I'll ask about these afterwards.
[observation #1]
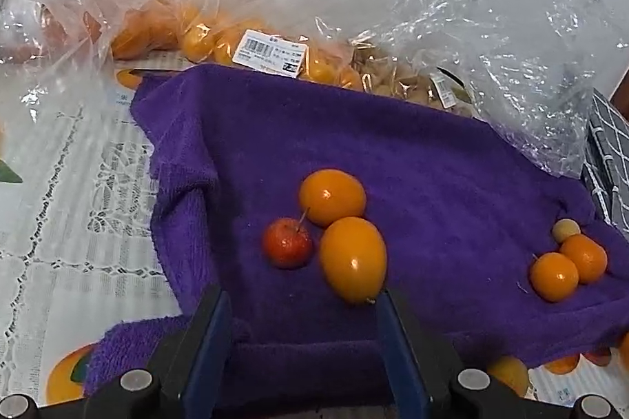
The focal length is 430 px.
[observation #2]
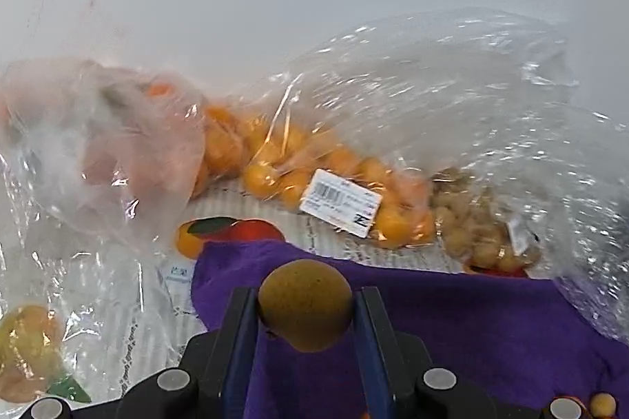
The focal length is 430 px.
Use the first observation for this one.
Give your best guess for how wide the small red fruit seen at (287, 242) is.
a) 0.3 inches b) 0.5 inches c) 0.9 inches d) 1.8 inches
c

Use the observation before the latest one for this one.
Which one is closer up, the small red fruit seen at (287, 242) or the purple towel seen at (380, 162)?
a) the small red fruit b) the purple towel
a

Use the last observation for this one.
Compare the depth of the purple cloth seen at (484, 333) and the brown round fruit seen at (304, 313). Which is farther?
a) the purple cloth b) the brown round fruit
a

